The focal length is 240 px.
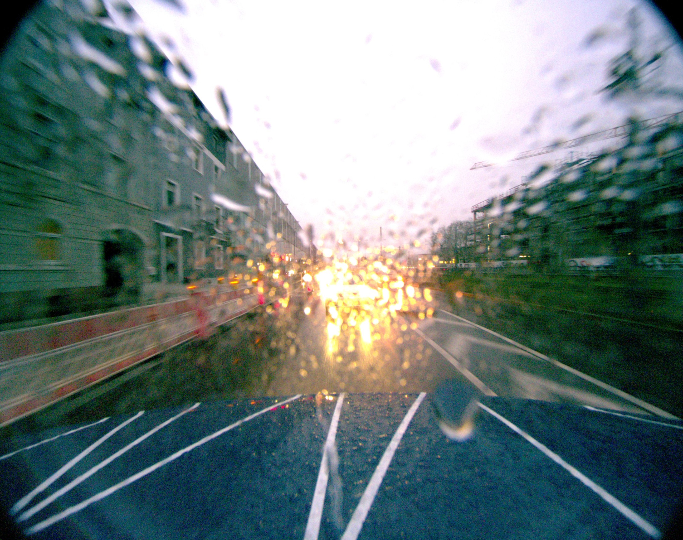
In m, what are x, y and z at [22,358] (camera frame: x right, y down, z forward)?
(-3.37, 0.91, 2.53)

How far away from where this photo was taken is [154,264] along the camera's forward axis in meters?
14.2

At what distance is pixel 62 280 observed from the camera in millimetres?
9500

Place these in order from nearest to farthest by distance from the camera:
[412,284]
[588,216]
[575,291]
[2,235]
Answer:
[2,235]
[575,291]
[412,284]
[588,216]

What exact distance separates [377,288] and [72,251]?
54.4ft

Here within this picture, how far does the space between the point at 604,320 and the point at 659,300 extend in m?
8.21

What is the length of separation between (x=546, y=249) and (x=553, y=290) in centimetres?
4715

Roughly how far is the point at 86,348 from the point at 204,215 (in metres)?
19.6

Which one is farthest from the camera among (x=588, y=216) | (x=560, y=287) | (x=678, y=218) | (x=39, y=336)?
(x=588, y=216)

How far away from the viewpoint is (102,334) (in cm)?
341

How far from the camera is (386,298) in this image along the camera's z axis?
39.4 ft

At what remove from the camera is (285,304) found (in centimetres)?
1012

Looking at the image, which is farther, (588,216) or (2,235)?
(588,216)

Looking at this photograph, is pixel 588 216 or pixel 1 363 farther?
pixel 588 216

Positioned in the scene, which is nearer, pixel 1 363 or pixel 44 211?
pixel 1 363

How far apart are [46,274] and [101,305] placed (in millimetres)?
2492

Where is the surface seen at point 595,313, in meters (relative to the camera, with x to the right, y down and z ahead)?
(7.40, 1.18, 7.01)

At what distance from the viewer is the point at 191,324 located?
203 inches

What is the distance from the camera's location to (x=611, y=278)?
903 inches

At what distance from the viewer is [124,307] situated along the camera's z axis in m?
7.85

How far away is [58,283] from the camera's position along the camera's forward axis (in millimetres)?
9385

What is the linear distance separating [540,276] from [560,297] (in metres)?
22.5

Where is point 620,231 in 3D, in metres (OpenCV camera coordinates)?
(9.16, -1.36, 7.92)
